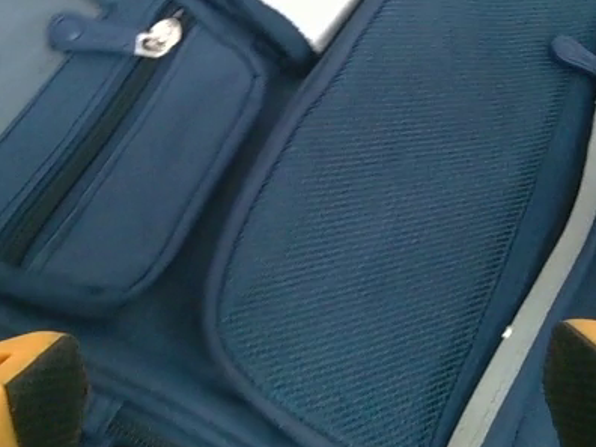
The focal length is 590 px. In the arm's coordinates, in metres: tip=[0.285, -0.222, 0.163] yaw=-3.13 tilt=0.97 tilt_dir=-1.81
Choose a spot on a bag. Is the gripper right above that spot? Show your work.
Bag: at (225, 85)
Going straight down, the gripper lands at: (195, 389)
Gap right in the picture ≈ 0.000 m
Gap up in the picture ≈ 0.101 m
Picture right, in the arm's axes = (cos(yaw), sin(yaw)) = (cos(-3.13), sin(-3.13)) = (-1.000, -0.012)
Picture up, in the arm's axes = (-sin(yaw), cos(yaw)) = (0.012, -1.000)
Move = gap right · picture right + gap up · picture up = 0.000 · (-1.000, -0.012) + 0.101 · (0.012, -1.000) = (0.001, -0.101) m
Goal = tip + move = (0.285, -0.222) + (0.001, -0.101) = (0.286, -0.323) m
Distance to move = √(0.001² + (-0.101)²) = 0.101 m
Lined up (within 0.02 m)? 0.101 ≥ 0.02, so no
